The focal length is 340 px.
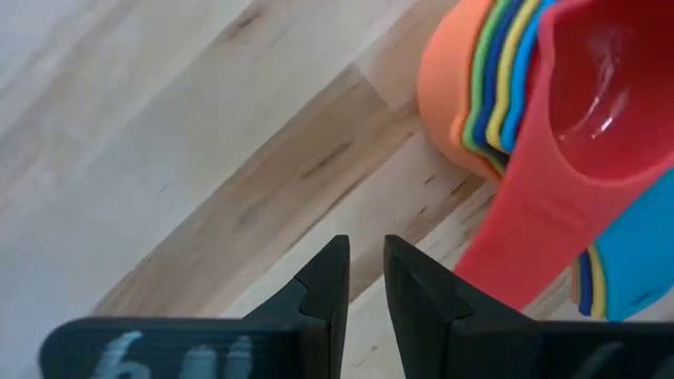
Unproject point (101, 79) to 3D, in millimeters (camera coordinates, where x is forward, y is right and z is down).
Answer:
(134, -94, -45)

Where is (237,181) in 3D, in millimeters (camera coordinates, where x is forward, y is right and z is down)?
(153, -46, -5)

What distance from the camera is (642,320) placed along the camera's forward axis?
8.46 inches

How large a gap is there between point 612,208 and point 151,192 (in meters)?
0.174

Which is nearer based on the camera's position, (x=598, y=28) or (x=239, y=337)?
(x=239, y=337)

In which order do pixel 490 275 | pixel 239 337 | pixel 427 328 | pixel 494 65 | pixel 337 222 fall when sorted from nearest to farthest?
pixel 239 337 → pixel 427 328 → pixel 494 65 → pixel 490 275 → pixel 337 222

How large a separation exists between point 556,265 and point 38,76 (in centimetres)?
20.5

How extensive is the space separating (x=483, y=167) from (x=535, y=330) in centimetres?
9.0

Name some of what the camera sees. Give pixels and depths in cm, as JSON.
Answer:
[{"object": "orange cup", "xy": [453, 85], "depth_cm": 11.2}, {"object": "red handle", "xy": [517, 242], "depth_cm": 11.3}]

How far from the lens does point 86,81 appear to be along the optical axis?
13.3 centimetres

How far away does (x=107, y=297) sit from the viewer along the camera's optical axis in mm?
156

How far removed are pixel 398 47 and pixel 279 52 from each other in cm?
5.2

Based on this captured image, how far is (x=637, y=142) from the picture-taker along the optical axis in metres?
0.110

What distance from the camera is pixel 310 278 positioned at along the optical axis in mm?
74

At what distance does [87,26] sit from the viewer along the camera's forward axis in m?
0.129

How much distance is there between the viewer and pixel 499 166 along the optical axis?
0.358ft

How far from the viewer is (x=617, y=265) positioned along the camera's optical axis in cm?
12.0

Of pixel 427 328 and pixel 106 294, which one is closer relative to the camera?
pixel 427 328
